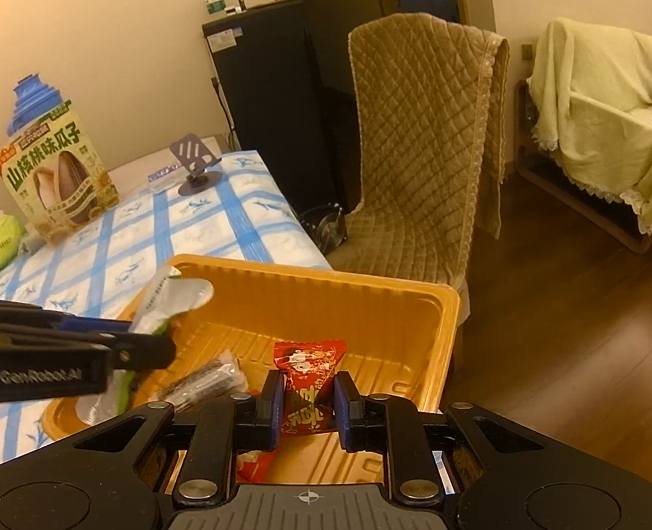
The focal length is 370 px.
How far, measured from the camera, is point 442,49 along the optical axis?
1.948 feet

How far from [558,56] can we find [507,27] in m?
0.302

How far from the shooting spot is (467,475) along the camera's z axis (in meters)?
0.066

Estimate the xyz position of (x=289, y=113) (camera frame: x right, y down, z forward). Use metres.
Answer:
(-0.104, -0.455, 1.069)

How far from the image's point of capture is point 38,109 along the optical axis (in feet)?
1.883

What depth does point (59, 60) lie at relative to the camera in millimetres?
940

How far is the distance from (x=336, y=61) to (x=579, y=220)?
2.455 m

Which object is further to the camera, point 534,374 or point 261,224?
point 534,374

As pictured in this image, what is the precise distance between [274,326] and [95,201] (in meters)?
0.573

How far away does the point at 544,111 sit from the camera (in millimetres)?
1423

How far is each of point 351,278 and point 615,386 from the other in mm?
1159

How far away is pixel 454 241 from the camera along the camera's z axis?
2.567 feet

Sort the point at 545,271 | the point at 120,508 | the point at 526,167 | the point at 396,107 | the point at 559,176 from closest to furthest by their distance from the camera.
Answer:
the point at 120,508 < the point at 396,107 < the point at 545,271 < the point at 559,176 < the point at 526,167

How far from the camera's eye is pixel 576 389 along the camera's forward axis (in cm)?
93.6

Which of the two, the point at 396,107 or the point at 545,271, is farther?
the point at 545,271

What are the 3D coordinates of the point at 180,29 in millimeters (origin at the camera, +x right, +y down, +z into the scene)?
(-486, -826, 1052)

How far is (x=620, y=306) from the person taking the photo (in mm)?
1107

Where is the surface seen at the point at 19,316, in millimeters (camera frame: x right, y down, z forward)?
(-171, 26, 158)

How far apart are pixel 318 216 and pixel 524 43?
1532mm

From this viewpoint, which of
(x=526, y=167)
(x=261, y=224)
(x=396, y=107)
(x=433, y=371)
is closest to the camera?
(x=433, y=371)

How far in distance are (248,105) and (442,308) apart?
3.194 ft

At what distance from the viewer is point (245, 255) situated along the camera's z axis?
0.449 metres

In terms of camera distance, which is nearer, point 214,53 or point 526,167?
point 214,53
